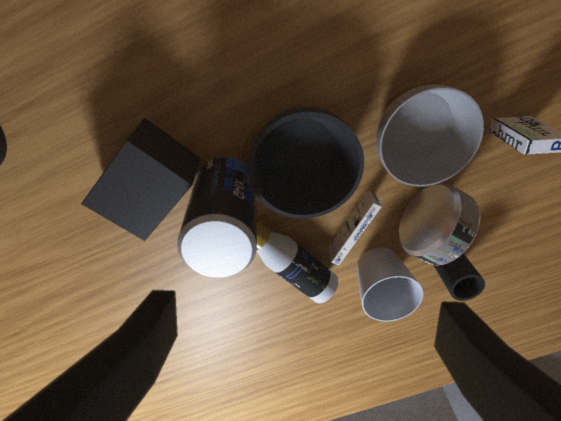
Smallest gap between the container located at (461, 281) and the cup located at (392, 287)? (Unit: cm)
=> 3.6
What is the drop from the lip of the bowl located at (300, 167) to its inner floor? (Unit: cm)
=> 4.7
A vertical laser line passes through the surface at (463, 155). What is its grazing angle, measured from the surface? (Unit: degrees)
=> 6
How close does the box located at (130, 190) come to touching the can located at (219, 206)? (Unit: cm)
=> 0.6
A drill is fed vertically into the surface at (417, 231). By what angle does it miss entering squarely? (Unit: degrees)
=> 90
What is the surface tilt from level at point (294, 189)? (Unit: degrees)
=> 57
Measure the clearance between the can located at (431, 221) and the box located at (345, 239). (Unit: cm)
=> 3.9
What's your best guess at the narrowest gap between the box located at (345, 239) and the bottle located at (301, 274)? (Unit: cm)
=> 1.3
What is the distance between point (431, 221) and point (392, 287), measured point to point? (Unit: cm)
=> 12.9
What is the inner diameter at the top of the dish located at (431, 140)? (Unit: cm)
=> 9.5
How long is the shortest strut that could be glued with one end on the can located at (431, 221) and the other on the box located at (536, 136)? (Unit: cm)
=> 6.1
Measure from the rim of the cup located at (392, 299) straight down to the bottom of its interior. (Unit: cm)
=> 6.1
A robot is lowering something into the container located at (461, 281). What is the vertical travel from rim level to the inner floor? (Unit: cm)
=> 4.8
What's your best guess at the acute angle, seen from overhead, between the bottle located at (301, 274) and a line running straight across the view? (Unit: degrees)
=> 45
